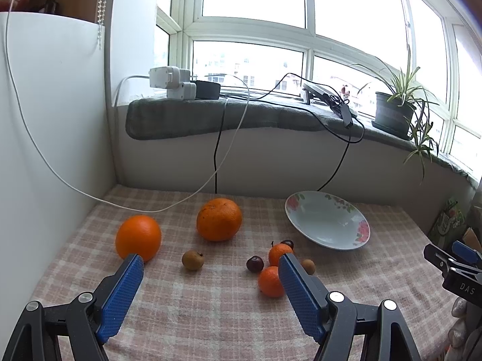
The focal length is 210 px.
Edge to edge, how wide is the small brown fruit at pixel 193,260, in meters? Probably around 0.032 m.
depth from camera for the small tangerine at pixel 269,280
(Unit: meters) That's 0.232 m.
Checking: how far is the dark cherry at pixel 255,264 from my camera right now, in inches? Roughly 10.8 in from the viewpoint.
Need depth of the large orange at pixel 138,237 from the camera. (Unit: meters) Close to 0.260 m.
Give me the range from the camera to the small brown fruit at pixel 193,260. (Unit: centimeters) Roughly 27.4 cm.
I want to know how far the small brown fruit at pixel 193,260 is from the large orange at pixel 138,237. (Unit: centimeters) ~8.1 cm
